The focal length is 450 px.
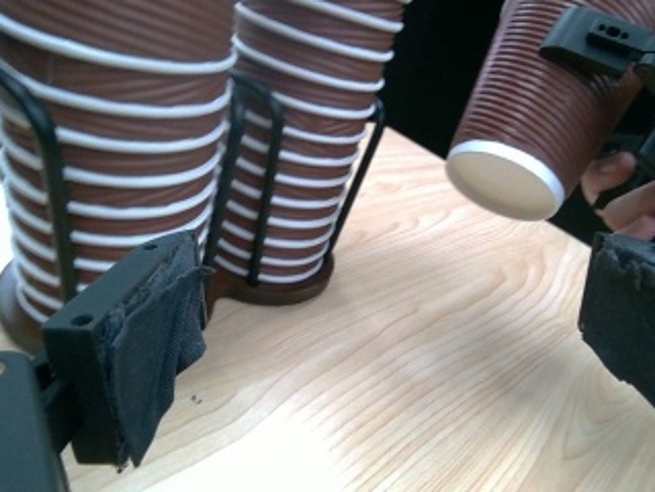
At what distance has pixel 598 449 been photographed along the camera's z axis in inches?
10.05

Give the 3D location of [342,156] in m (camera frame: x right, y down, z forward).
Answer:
(0.009, -0.051, 0.255)

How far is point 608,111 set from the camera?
0.20 m

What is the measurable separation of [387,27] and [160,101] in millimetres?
123

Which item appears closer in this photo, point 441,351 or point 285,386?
point 285,386

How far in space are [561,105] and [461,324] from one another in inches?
6.89

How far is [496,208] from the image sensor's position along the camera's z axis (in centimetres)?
23.2

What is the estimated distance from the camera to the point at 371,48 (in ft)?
0.73

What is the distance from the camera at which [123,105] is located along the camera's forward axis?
15.4 centimetres

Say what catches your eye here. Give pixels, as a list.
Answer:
- black wire holder [271,175]

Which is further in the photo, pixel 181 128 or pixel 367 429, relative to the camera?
pixel 367 429

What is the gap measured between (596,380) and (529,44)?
24.1 cm

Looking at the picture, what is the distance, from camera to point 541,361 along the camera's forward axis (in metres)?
0.31

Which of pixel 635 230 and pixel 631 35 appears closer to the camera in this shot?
pixel 631 35

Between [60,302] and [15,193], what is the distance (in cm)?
5.0

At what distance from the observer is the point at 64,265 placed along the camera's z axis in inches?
7.18

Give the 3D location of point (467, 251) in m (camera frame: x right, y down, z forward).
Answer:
(0.137, 0.005, 0.427)

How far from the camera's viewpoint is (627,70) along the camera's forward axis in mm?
188
